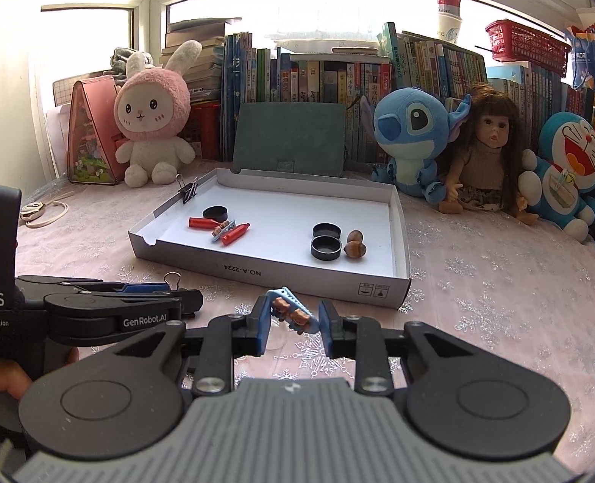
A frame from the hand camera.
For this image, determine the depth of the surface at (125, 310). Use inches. Depth: 4.8 in.
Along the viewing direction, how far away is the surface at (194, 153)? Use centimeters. Close to 52.5 cm.
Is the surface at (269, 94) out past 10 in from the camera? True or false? True
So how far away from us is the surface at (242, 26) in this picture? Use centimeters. Looks like 49.4 cm.
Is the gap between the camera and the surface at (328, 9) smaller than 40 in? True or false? True
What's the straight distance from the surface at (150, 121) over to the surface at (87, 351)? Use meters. I get 0.422 m.
